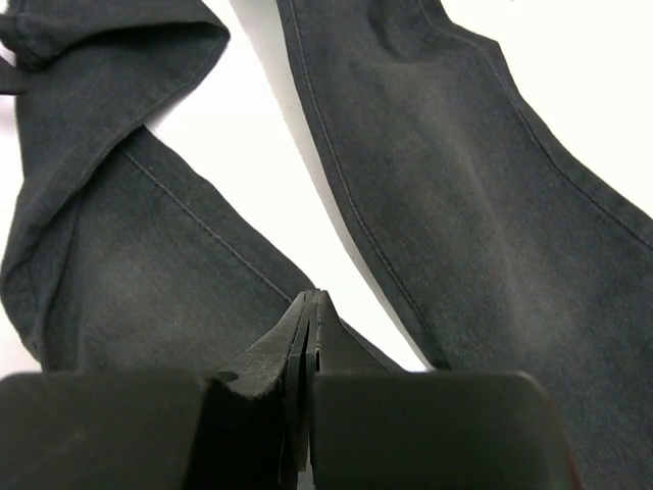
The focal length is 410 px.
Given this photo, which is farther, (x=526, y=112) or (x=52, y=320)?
(x=526, y=112)

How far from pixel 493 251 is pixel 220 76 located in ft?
0.817

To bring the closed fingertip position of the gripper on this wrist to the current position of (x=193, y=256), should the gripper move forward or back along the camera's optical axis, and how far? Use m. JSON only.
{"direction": "forward", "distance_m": 0.113}

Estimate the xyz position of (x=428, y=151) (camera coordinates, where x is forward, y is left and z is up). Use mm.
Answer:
(291, -72, 70)

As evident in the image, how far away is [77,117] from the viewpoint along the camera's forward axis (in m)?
0.268

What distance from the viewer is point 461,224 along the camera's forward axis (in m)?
0.278

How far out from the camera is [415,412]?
3.2 centimetres

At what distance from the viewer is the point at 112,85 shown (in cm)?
28.1

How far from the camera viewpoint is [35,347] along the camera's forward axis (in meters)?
0.238

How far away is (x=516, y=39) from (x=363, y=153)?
7.49 inches

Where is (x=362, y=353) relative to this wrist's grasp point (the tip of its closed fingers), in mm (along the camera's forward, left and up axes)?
(-60, -13, -4)

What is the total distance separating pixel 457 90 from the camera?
29.9 centimetres

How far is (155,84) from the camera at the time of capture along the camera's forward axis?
11.55 inches

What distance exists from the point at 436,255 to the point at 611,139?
199mm

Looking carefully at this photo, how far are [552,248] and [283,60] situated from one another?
0.836ft

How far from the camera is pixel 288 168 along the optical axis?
30.4cm

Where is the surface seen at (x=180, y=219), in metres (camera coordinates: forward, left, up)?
(0.268, 0.099, 0.019)

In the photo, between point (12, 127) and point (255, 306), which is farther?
point (12, 127)

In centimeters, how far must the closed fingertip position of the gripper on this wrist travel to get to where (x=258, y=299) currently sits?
11.9

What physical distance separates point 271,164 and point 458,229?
14.4 cm

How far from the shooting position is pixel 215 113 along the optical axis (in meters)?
0.314

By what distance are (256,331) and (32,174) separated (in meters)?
0.187

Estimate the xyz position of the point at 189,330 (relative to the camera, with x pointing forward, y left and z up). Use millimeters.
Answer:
(254, 88, -52)

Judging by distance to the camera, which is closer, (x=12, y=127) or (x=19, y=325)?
(x=19, y=325)

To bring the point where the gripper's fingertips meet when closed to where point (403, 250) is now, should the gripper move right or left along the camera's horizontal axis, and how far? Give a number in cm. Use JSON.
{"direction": "right", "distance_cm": 5.6}
